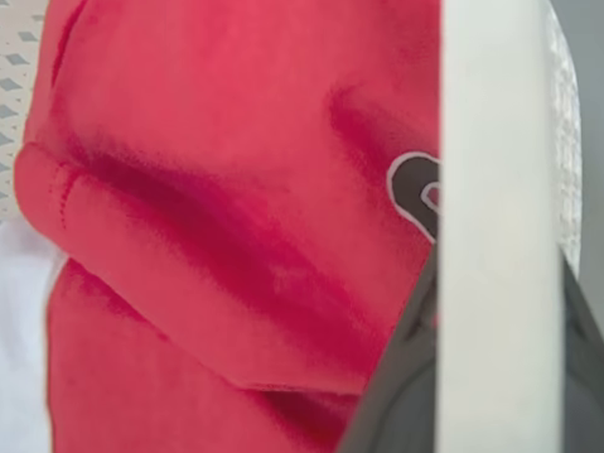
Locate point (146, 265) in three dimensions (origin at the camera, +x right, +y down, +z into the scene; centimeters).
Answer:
(-4.1, 1.0, 18.5)

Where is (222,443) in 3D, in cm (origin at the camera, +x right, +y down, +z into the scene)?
(-2.0, 5.9, 18.2)

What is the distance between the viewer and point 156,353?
190 millimetres

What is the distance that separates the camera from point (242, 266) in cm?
18.1

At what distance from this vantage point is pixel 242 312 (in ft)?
0.572

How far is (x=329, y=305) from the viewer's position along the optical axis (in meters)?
0.172

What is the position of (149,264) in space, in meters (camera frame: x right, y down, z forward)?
(-0.040, 0.010, 0.185)

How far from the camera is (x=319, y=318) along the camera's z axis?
17.2 cm

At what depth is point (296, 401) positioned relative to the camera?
0.176m

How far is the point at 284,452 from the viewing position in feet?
0.574

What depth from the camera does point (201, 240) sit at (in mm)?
186

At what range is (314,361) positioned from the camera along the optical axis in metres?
0.168
